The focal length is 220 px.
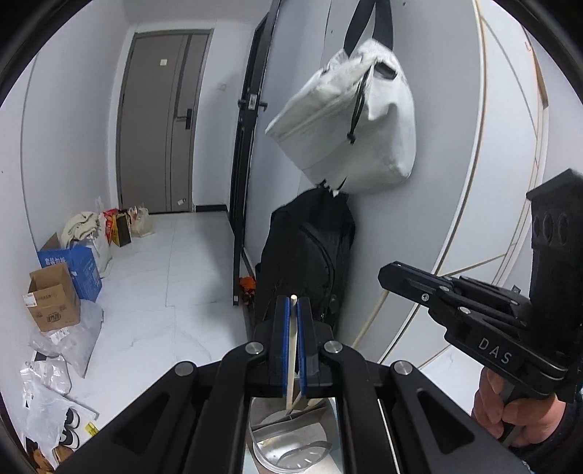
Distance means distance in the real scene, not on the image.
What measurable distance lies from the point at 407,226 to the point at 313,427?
0.357m

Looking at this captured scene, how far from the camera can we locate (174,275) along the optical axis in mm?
1261

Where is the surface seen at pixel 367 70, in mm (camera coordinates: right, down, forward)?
(96, -224, 202)

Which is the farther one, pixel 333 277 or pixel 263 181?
pixel 263 181

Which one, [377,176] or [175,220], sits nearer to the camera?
[377,176]

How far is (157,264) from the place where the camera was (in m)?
1.314

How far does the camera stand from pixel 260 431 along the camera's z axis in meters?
0.202

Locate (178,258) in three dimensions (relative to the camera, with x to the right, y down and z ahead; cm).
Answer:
(-77.6, 6.5, 141.9)

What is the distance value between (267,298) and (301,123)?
43.2 centimetres

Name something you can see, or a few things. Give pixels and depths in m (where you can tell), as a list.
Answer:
- grey utensil holder (292, 434): 0.254 m
- wooden chopstick (290, 350)
- white bag (350, 120): 0.237 m

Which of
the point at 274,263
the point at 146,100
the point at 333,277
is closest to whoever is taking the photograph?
the point at 333,277

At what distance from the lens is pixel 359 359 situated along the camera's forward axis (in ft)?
0.232

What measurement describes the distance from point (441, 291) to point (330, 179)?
0.278 meters

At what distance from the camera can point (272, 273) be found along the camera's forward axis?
530mm

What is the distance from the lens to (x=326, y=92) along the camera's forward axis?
0.701 ft

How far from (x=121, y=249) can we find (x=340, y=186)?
1690 mm

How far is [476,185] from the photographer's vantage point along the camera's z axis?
0.257 meters

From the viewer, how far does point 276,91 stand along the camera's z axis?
34.00 inches
